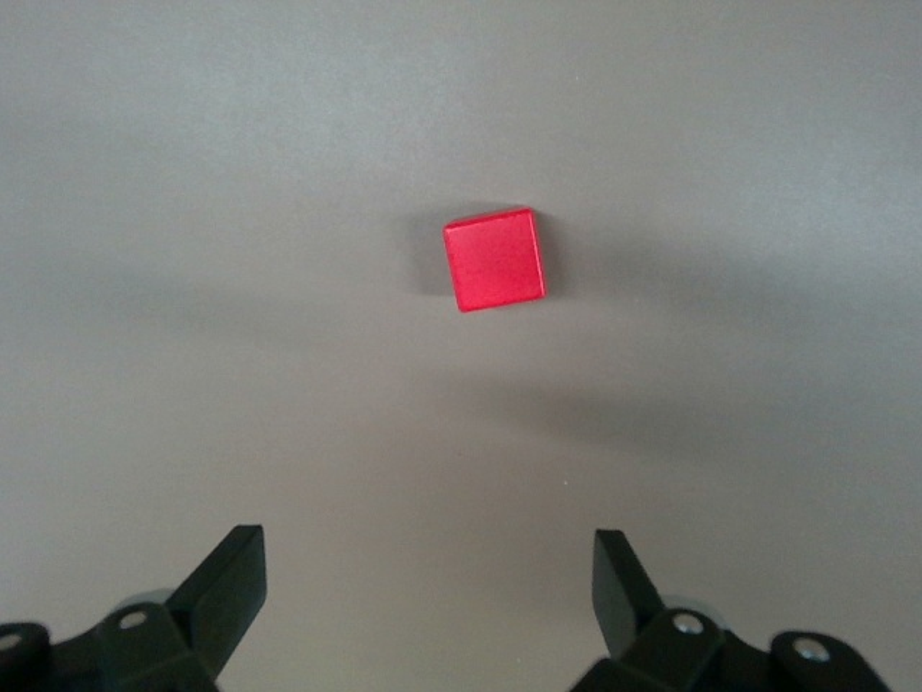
To point the jaws dead-on at the red block at (494, 253), how much should they move horizontally and vertically in the end effector's frame? Answer: right by 2.6 cm, then up by 10.3 cm
Estimate the distance between the camera and the red block at (494, 253). Answer: 29.9 cm
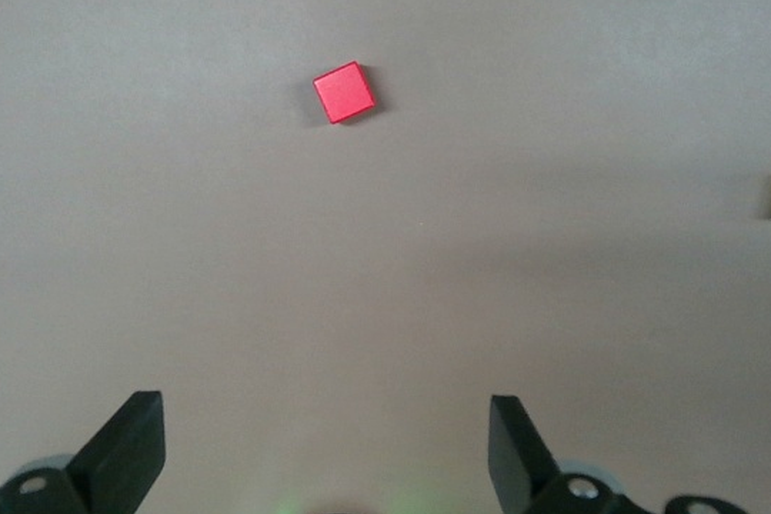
Estimate the distance between the camera and the red block at (344, 92). Answer: 55.9 cm
